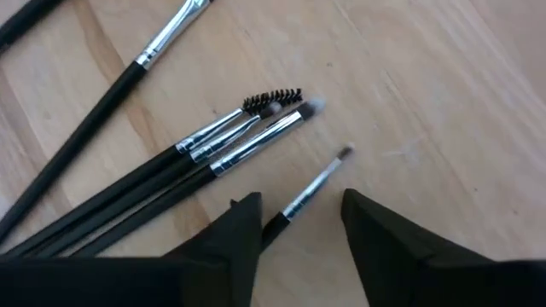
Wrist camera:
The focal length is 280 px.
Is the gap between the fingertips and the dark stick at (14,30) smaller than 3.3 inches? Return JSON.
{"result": false}
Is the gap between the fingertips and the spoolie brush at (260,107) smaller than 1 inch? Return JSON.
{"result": false}
